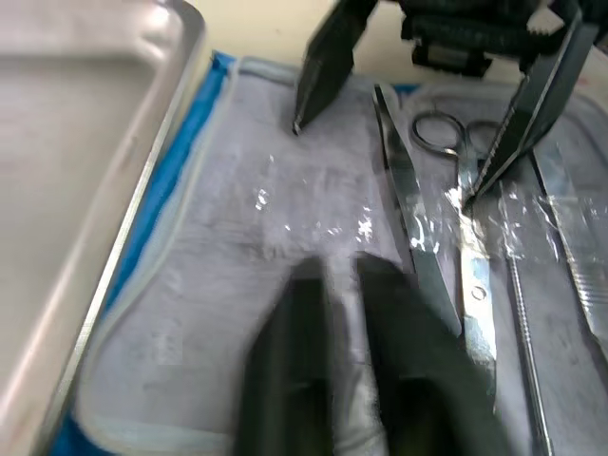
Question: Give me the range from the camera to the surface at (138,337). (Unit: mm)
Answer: Close to 105 mm.

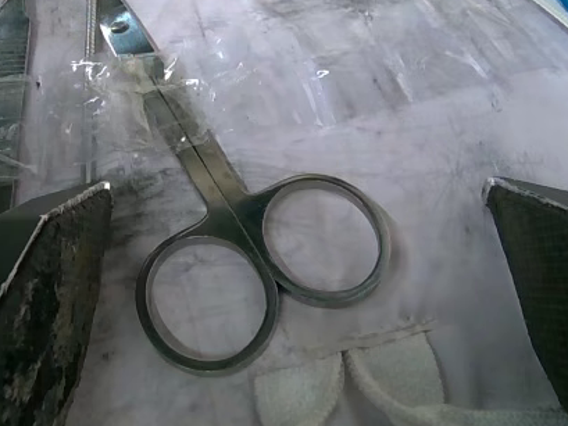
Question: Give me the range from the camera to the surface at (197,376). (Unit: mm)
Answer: Close to 88 mm.

